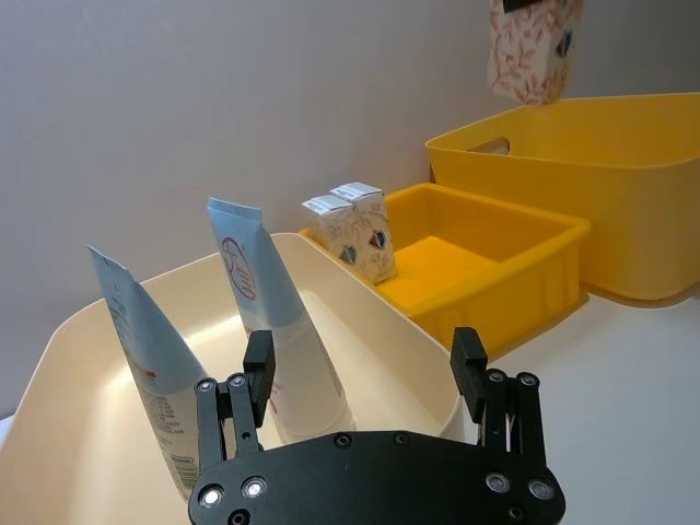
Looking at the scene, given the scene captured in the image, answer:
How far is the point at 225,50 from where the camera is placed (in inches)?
16.22

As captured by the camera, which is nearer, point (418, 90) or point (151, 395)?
point (151, 395)

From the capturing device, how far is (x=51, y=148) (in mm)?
381

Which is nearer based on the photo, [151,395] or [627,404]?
[151,395]

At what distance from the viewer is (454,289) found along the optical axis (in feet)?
0.969

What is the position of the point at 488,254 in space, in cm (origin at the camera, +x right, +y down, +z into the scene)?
(14.8, -1.1, 45.6)

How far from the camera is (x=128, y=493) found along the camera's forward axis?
11.78 inches

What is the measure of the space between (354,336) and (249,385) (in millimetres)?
219

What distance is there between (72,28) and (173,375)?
33.6 cm

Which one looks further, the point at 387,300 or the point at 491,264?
the point at 491,264

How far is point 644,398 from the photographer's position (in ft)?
0.875

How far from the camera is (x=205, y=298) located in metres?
0.469

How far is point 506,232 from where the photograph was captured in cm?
41.4

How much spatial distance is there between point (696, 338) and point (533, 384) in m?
0.232

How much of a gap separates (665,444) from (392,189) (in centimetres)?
37.0

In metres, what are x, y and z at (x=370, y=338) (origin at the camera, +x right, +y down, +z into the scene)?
(0.017, 0.058, 0.335)

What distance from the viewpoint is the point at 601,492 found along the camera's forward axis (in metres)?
0.224

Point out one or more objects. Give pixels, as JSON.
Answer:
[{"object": "tubes", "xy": [279, 329]}]
